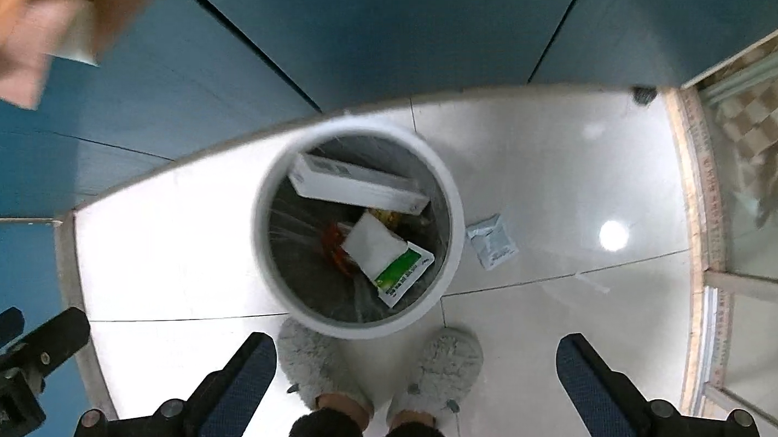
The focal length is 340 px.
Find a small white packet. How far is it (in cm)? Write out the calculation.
Pixel: (492, 241)
Endpoints: (481, 221), (502, 263)
Size in pixels = √((502 - 481)² + (263 - 221)²) = 47 px
Physical size ≈ 7.5 cm
Distance from the camera = focal length · physical size / size in pixels = 340 · 7.5 / 47 = 54.3 cm
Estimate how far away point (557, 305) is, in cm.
52.8
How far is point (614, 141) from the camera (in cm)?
51.7
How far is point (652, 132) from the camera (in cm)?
51.3
